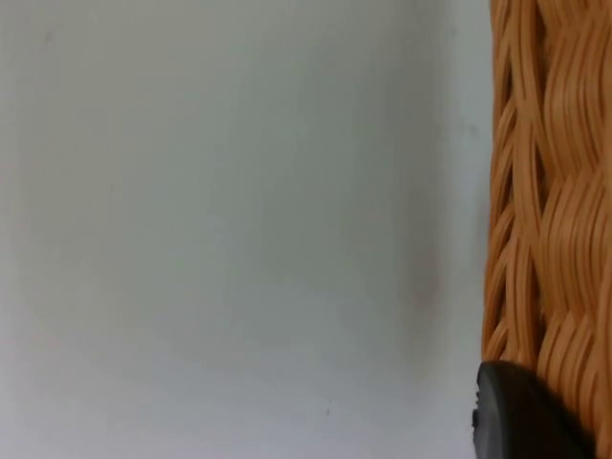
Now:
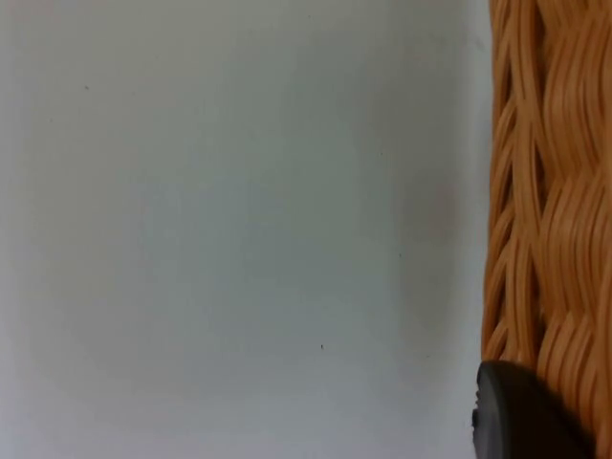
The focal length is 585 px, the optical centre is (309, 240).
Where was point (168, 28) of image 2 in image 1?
[185, 129]
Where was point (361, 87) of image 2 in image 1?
[364, 175]
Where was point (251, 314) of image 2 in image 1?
[258, 393]
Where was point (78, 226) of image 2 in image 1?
[98, 316]
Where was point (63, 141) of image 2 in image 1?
[86, 238]
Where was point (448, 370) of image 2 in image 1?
[447, 442]
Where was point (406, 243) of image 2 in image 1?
[407, 320]
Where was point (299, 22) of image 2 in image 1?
[307, 117]
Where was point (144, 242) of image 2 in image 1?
[159, 329]
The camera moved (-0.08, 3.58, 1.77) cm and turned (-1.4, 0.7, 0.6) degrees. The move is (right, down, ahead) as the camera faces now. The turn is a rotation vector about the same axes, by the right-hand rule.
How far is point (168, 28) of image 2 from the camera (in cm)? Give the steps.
In image 1: (185, 129)
Lens distortion: small
With the camera's turn undone = (185, 129) rotated by (1.4, -0.7, -0.6) degrees = (176, 115)
Parallax in y = 115 - 28 = 87 px
Pixels from centre = 115 - 240 = -125 px
Depth = (focal length * move down - pixels from centre * move ahead) / parallax = (585 * 3.58 - (-125) * 1.77) / 87 = (2094.3 - (-221.25)) / 87 = 2315.55 / 87 = 26.6 cm
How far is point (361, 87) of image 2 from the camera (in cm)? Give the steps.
In image 1: (364, 175)
Lens distortion: small
With the camera's turn undone = (364, 175) rotated by (1.4, -0.7, -0.6) degrees = (356, 160)
Parallax in y = 160 - 87 = 73 px
Pixels from centre = 160 - 240 = -80 px
Depth = (focal length * move down - pixels from centre * move ahead) / parallax = (585 * 3.58 - (-80) * 1.77) / 73 = (2094.3 - (-141.6)) / 73 = 2235.9 / 73 = 30.6 cm
